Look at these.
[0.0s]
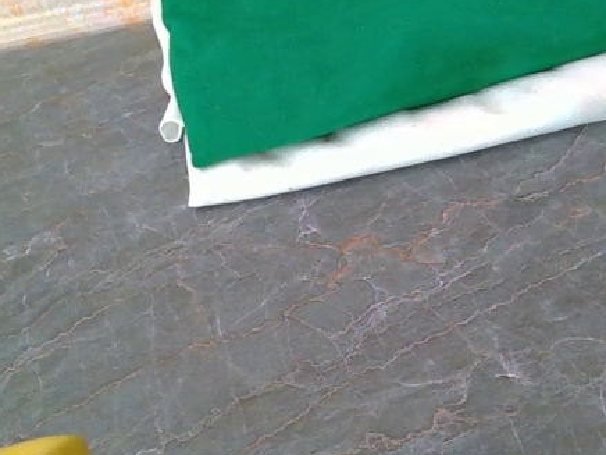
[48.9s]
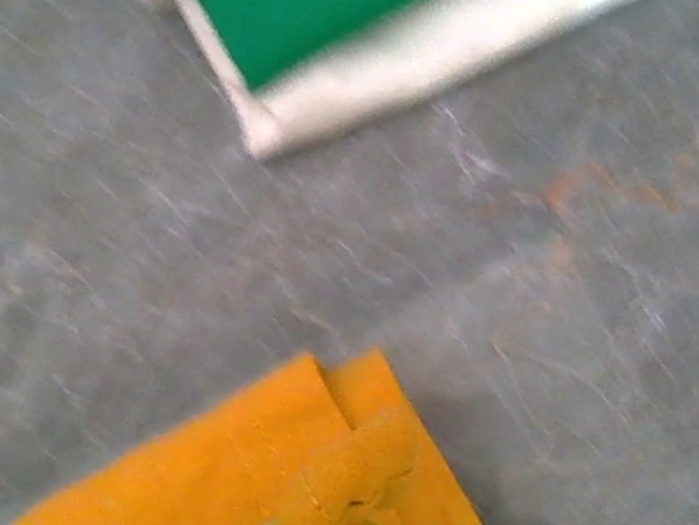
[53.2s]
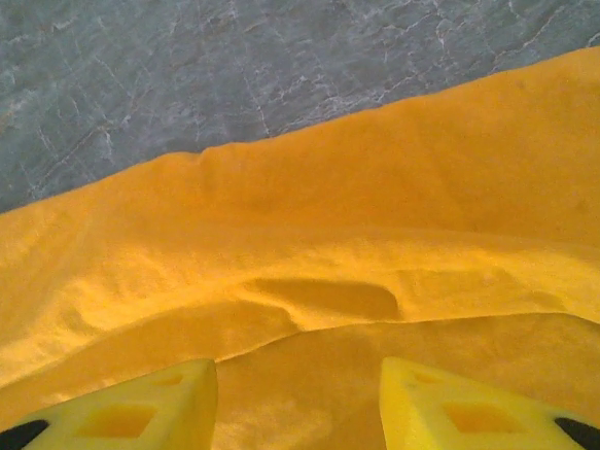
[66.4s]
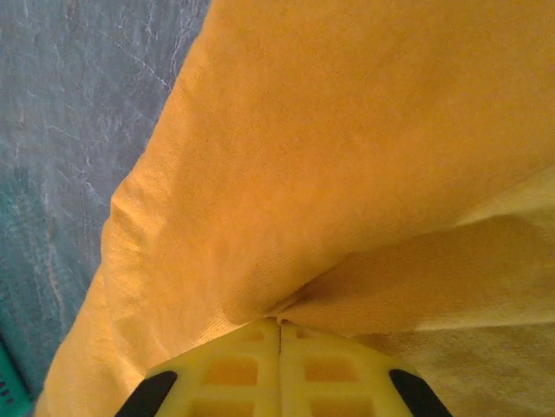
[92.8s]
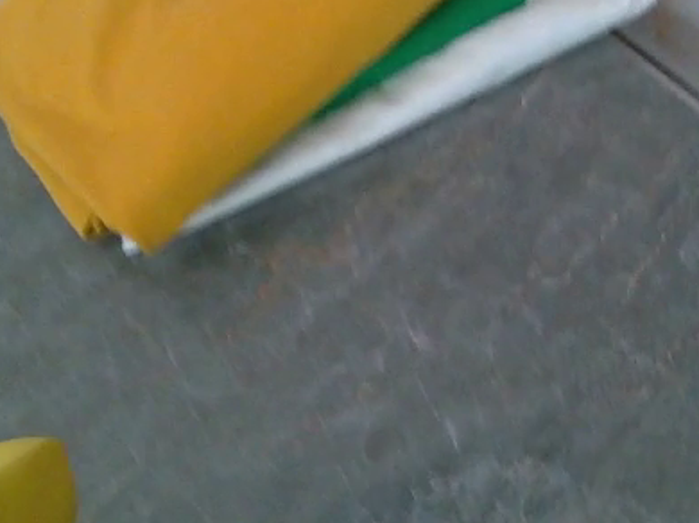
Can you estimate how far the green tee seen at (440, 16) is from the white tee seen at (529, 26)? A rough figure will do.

about 0.05m

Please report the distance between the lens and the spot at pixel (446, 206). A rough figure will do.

about 0.32m

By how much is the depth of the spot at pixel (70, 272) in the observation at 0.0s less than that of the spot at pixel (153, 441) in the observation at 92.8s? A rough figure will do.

0.05m

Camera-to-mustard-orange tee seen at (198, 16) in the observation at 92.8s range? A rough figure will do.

about 0.32m

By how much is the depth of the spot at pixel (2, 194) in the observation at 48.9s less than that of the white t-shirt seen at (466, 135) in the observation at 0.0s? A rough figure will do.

0.06m

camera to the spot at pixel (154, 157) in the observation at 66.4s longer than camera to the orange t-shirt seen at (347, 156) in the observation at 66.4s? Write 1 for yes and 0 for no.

1

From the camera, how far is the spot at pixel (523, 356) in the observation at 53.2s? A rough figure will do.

about 0.14m

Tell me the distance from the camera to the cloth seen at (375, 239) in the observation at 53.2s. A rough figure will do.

about 0.13m

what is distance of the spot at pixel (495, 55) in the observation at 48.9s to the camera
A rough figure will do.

about 0.17m

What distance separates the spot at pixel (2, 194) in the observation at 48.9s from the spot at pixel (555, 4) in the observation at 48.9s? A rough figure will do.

about 0.16m

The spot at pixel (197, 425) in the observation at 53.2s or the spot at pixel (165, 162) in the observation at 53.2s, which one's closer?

the spot at pixel (197, 425) in the observation at 53.2s

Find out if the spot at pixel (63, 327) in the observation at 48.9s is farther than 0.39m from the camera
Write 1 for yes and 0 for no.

0

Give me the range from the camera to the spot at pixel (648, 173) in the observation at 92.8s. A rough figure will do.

about 0.30m

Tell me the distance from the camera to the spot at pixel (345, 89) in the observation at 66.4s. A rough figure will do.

about 0.08m

